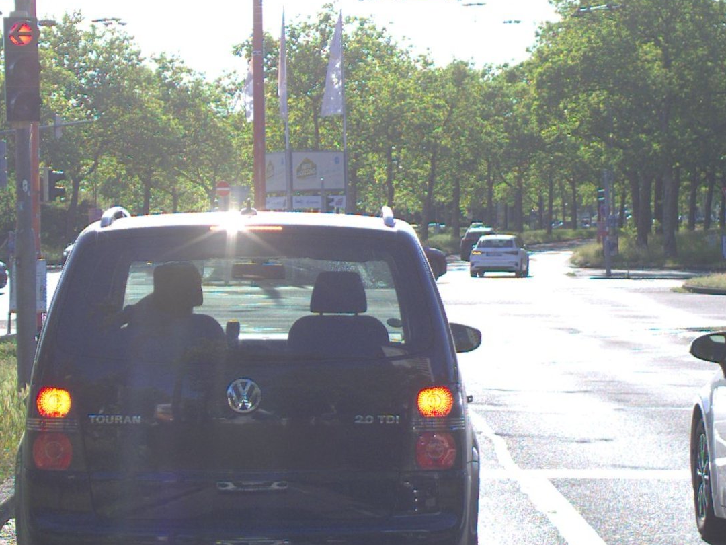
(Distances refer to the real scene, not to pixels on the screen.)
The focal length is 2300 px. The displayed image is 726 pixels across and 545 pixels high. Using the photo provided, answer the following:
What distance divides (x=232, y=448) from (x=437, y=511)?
2.43ft

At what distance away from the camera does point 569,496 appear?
13.8m

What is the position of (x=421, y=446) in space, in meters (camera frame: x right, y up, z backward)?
(0.20, -0.60, -7.96)

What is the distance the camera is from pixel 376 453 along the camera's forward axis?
26.5ft

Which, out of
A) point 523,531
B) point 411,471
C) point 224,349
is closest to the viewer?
point 411,471

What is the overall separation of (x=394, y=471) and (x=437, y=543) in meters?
0.30

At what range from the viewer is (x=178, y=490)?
800cm

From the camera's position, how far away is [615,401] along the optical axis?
22.1 m

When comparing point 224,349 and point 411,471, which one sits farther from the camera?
point 224,349

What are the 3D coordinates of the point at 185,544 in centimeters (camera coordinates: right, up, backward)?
(-62, -94, -797)

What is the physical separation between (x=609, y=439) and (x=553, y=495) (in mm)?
4360

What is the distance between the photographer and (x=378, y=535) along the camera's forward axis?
799 centimetres

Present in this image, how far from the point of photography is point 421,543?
26.3 ft

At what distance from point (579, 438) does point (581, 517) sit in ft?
17.5

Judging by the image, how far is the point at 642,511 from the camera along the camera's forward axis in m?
13.1

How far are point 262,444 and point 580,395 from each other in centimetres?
1559

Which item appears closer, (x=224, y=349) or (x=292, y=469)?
(x=292, y=469)

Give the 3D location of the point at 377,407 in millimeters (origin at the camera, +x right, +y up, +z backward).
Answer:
(51, -468, -8041)

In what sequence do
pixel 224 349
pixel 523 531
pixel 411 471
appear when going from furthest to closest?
1. pixel 523 531
2. pixel 224 349
3. pixel 411 471

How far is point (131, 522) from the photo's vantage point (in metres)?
8.02

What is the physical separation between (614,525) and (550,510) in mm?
741

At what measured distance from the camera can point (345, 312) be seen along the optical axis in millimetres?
8078
